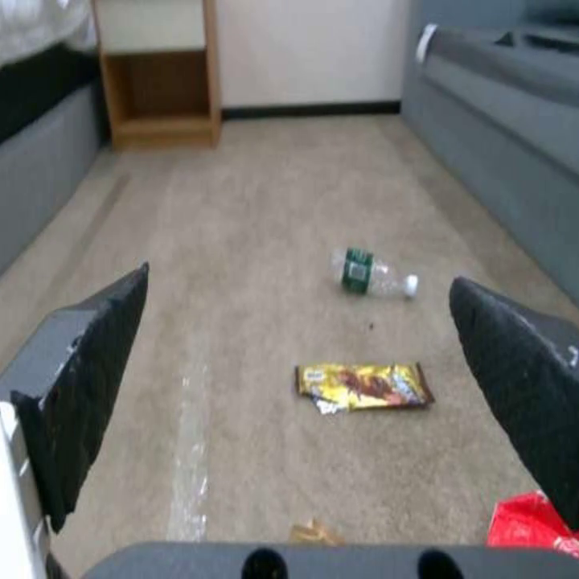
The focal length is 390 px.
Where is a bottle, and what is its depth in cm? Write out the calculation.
Position in the image: (363, 274)
Edges: (331, 266), (417, 282)
Span in pixels = √((417 - 331)² + (282 - 266)²) = 87 px
Physical span ≈ 17.8 cm
Distance = focal length · physical span / span in pixels = 390 · 17.8 / 87 = 79.8 cm
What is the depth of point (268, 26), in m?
1.659
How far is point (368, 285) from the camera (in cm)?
79.9
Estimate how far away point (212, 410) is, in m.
0.614
